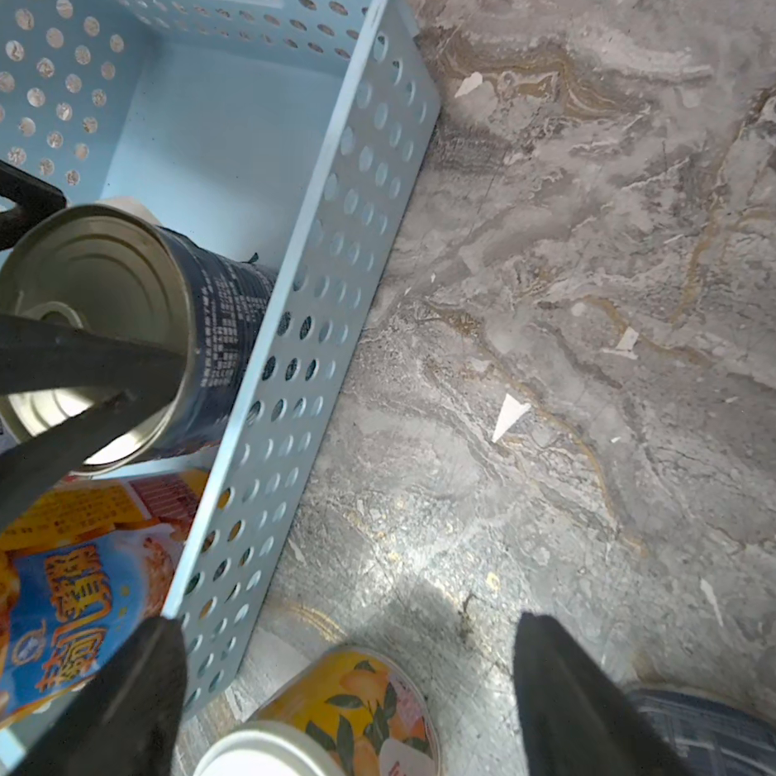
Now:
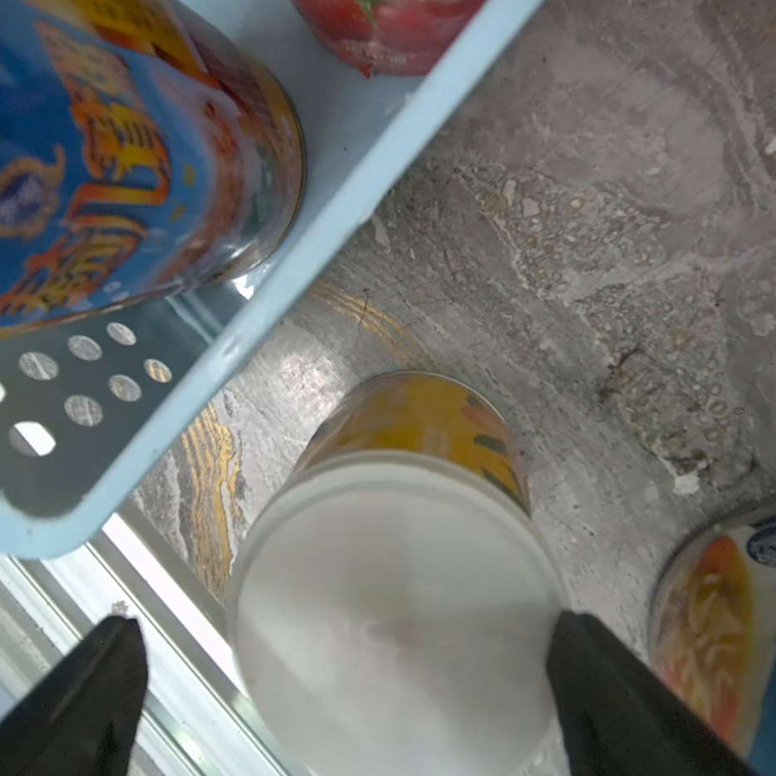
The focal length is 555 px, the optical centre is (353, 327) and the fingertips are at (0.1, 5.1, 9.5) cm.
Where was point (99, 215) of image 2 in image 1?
[71, 634]
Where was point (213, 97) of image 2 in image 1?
[153, 531]
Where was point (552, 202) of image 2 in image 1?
[386, 507]
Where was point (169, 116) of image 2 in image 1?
[117, 563]
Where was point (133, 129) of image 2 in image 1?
[86, 587]
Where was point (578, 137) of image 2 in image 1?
[387, 463]
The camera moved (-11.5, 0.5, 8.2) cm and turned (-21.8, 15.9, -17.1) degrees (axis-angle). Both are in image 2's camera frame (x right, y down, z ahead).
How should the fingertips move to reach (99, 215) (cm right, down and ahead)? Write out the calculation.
In image 1: (71, 634)
Lens distortion: small
Corrected for the turn = (71, 634) rotated by (21.8, -15.9, 17.1) degrees = (-173, 309)
Shift in x = -173 − 99 = -272 px
Pixels from centre = -173 − 353 = -526 px
Depth = (focal length × move right − pixels from centre × move ahead) ÷ shift = (555 × (-11.5) − (-526) × 8.2) ÷ (-272) = (-6382.5 − (-4313.2)) ÷ (-272) = -2069.3 ÷ (-272) = 7.6 cm
Right of the camera = (x − centre x) × depth ÷ focal length = (99 − 353) × 7.6 ÷ 555 = -3.5 cm
Down from the camera = (y − centre y) × depth ÷ focal length = (215 − 327) × 7.6 ÷ 555 = -1.5 cm
Offset = (right, down, depth) − fingertips = (-3.5, -1.5, 7.6) − (0.1, 5.1, 9.5) = (-3.6, -6.6, -1.9) cm
Between the fingers? no
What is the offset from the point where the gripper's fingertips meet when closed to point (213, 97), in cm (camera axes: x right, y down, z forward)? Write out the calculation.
In image 1: (153, 531)
Lens distortion: small
Corrected for the turn = (153, 531) rotated by (21.8, -15.9, 17.1) degrees = (-58, 228)
Shift in x = -58 − 213 = -271 px
Pixels from centre = -58 − 353 = -411 px
Depth = (focal length × move right − pixels from centre × move ahead) ÷ shift = (555 × (-11.5) − (-411) × 8.2) ÷ (-271) = (-6382.5 − (-3370.2)) ÷ (-271) = -3012.3 ÷ (-271) = 11.1 cm
Right of the camera ≈ -2.8 cm
Down from the camera ≈ -4.3 cm
Offset = (right, down, depth) − fingertips = (-2.8, -4.3, 11.1) − (0.1, 5.1, 9.5) = (-2.9, -9.4, 1.6) cm
Between the fingers? no
